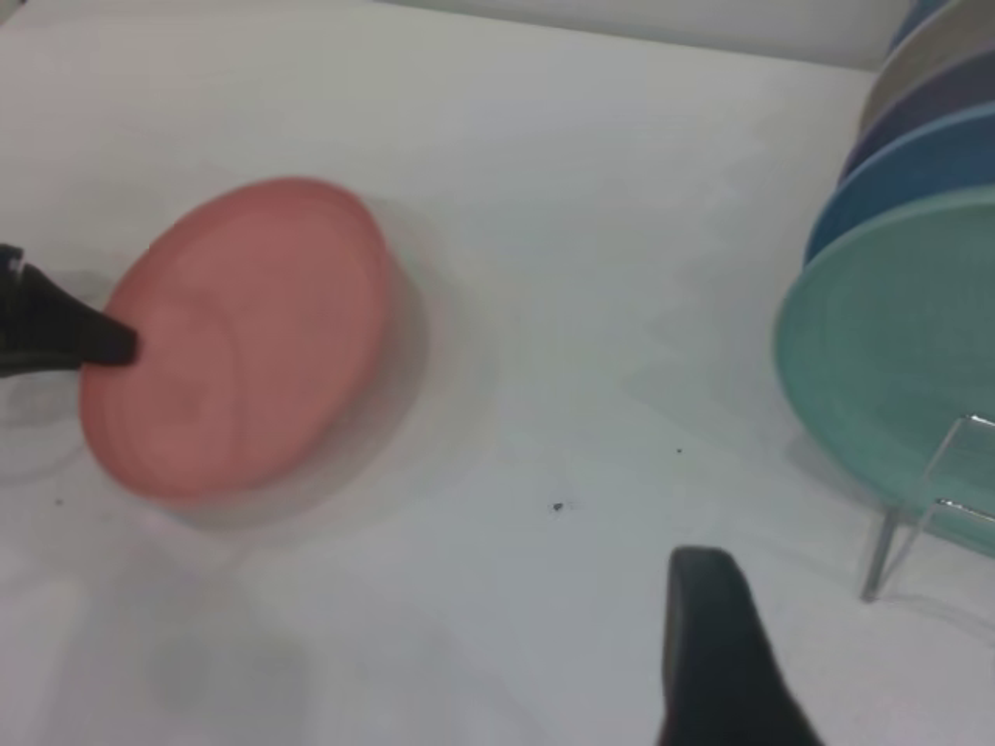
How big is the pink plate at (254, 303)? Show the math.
Real span ≈ 21.4 cm
Edge pixels: (116, 479), (357, 200)
Apparent span = √((357 - 116)² + (479 - 200)²) = 369 px
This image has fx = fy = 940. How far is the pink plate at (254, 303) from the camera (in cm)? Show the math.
Depth = focal length × real span / apparent span = 940 × 21.4 / 369 = 54.5 cm
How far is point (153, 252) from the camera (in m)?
0.61
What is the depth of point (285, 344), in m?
0.56
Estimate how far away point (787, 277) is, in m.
0.51
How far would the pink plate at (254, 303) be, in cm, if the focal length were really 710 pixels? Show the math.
Depth = focal length × real span / apparent span = 710 × 21.4 / 369 = 41.2 cm
